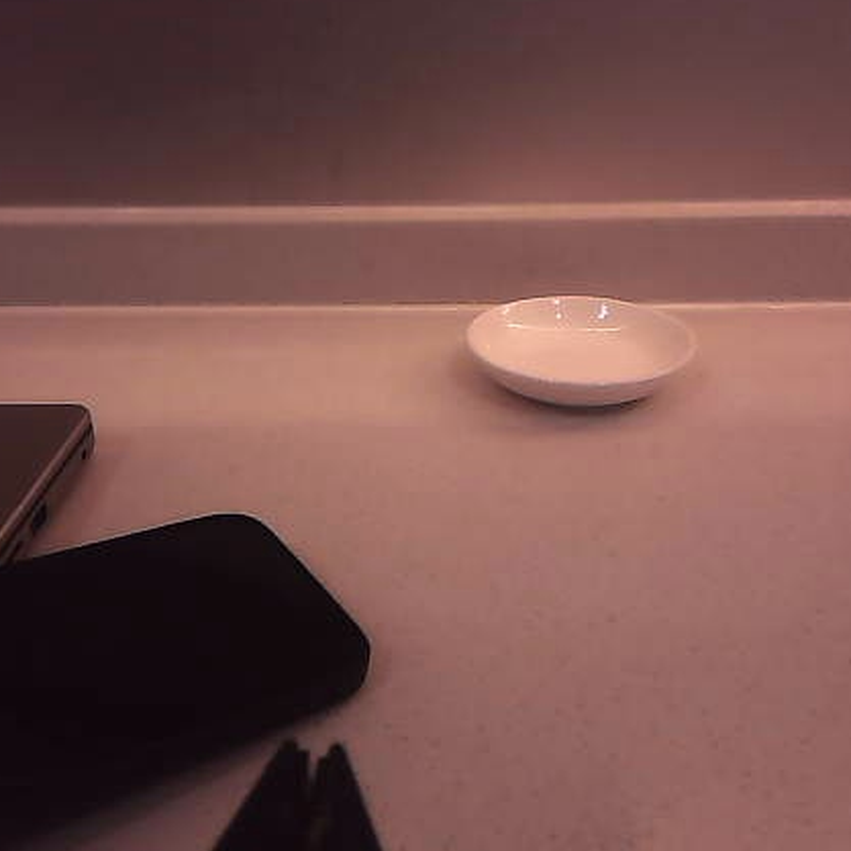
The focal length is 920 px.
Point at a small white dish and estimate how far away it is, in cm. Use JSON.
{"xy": [558, 349], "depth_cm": 44.5}
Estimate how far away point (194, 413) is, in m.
0.405
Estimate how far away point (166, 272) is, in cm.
51.1
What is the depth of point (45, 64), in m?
0.476
